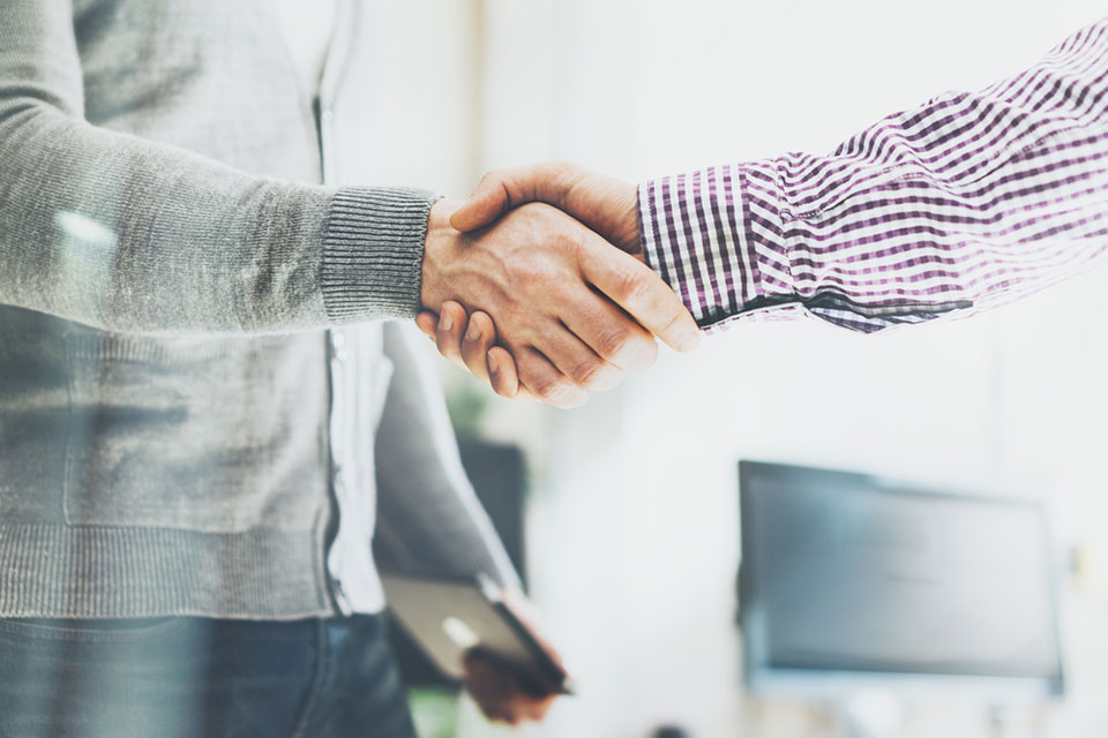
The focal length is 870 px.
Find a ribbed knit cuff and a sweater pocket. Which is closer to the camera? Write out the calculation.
Ribbed knit cuff: at (374, 253), depth ≈ 54.1 cm
Sweater pocket: at (196, 431), depth ≈ 61.5 cm
Depths: 54.1 < 61.5
Answer: ribbed knit cuff
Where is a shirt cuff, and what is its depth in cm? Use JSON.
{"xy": [719, 240], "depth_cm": 55.9}
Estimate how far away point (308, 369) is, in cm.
68.6
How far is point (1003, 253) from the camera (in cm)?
53.2
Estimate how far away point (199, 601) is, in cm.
60.6
